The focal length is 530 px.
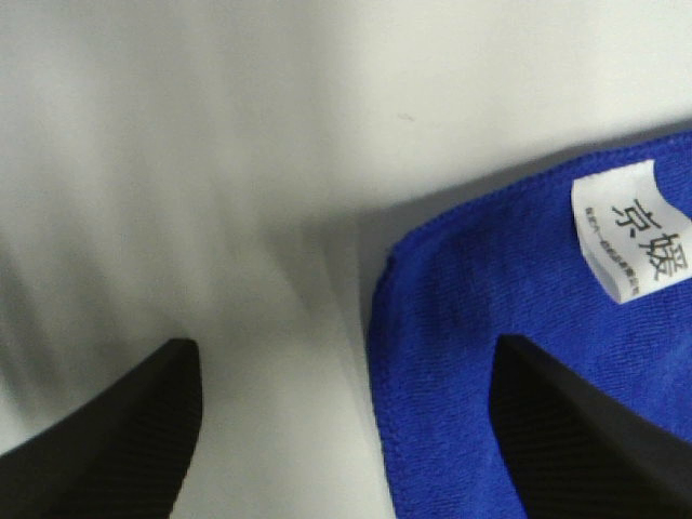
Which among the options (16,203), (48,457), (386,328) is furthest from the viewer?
(386,328)

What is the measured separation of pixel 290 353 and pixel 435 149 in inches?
2.36

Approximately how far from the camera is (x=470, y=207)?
0.409 ft

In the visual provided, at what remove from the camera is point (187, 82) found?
10.6 cm

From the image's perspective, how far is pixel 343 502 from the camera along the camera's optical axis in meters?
0.149

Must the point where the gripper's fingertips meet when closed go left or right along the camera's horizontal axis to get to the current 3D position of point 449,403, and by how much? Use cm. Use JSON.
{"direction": "right", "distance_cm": 2.8}

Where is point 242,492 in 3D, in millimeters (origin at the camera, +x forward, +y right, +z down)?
(139, -26, 66)

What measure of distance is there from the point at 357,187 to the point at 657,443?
7.4 centimetres

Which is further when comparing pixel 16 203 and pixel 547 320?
pixel 547 320

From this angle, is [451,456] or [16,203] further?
[451,456]

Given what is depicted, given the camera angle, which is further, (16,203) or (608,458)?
(16,203)

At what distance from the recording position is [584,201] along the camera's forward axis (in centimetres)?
13.2

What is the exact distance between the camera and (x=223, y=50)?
0.349 ft

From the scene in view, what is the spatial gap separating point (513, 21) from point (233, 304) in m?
0.090

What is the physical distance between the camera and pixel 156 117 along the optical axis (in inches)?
4.20

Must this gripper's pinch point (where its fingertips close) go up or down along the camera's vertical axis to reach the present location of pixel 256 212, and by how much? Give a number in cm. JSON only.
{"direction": "up", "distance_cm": 3.7}

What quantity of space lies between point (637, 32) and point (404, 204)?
7.0 centimetres

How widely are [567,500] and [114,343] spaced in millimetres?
94

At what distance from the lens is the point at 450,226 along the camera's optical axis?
4.99 inches

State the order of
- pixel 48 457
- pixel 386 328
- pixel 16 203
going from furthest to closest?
pixel 386 328, pixel 16 203, pixel 48 457

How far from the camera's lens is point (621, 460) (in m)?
0.072

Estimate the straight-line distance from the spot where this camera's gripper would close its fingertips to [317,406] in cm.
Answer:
2.1

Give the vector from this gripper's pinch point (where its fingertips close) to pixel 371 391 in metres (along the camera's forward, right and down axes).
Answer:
(0.015, 0.007, 0.008)

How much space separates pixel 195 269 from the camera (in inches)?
4.64

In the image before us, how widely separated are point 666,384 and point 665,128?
78 millimetres

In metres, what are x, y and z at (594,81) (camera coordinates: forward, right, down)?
(0.131, 0.061, -0.037)

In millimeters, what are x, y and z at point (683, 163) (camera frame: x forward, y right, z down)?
(139, 88, -19)
